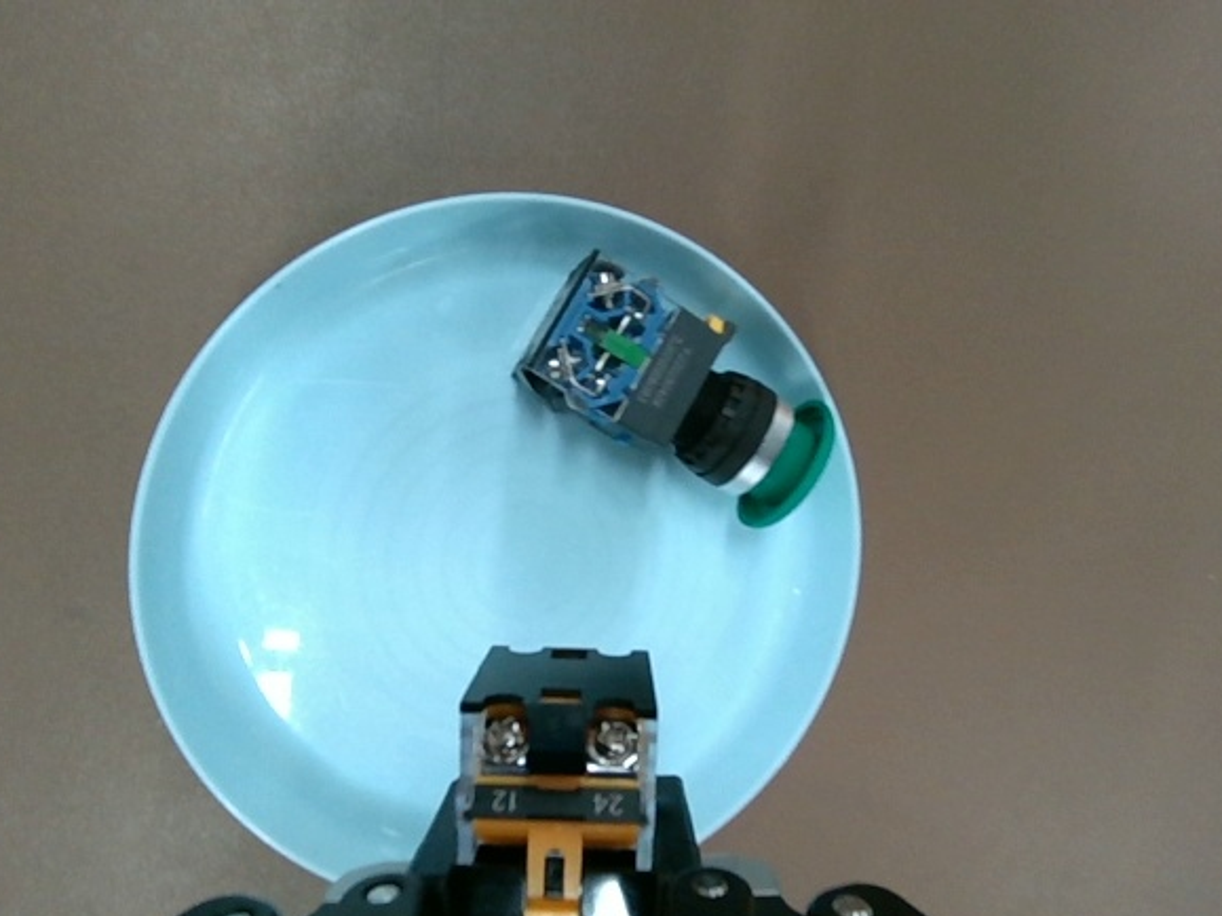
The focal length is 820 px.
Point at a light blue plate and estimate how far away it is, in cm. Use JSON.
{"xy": [361, 511], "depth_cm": 20.9}
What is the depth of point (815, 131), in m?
0.23
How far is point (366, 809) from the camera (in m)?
0.22
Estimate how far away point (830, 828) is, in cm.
26.8
